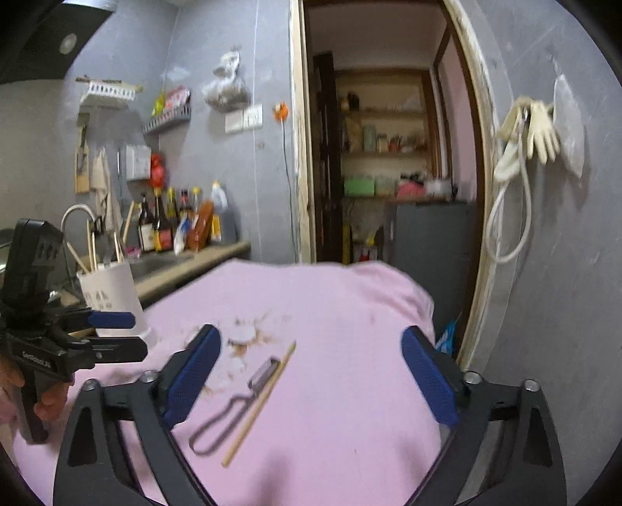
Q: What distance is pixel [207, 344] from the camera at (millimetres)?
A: approximately 89 millimetres
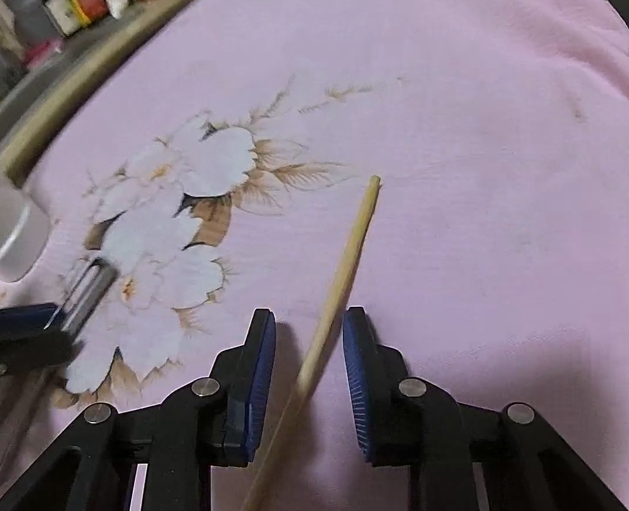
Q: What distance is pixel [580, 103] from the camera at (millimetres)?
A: approximately 136 millimetres
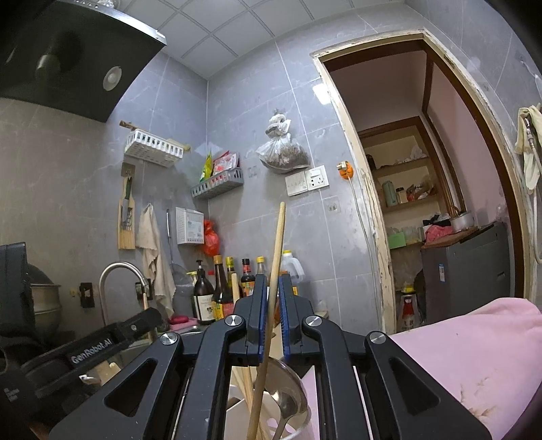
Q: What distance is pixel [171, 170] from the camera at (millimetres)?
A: approximately 891 millimetres
